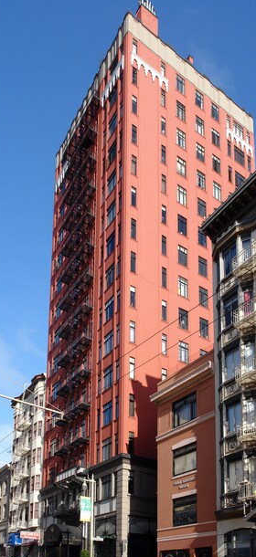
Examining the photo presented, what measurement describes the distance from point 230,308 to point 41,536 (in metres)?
41.9

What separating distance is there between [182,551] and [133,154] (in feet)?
115

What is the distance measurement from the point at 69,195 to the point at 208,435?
41.9 meters

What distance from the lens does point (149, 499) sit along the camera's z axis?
51.2 meters

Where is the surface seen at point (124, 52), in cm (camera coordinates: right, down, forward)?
(-31, -2171, 6563)

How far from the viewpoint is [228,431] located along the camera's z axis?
37.7 m

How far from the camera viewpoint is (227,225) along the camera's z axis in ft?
141

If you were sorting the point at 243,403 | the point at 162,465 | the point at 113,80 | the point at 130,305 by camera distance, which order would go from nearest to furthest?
the point at 243,403, the point at 162,465, the point at 130,305, the point at 113,80

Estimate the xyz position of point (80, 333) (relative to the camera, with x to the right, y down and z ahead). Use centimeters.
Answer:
(-461, 542, 6642)

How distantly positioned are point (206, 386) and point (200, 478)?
5.54 meters

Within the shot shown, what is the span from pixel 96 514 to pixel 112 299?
58.1ft

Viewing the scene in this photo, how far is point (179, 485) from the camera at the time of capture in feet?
142

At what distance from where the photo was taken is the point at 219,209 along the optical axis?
42734 millimetres

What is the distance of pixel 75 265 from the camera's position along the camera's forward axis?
70.8 metres

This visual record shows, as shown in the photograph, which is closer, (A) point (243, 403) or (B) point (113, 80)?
(A) point (243, 403)

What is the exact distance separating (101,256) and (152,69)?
1946 cm

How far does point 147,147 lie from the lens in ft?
208

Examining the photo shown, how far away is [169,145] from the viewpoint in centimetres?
6625

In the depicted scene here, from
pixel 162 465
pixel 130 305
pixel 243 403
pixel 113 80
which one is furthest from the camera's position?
pixel 113 80

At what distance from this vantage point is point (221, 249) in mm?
43028

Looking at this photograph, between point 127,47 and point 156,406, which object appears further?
point 127,47

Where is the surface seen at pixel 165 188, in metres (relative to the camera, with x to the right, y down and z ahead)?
(3.58, -8.50, 64.29)

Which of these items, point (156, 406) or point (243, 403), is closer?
point (243, 403)
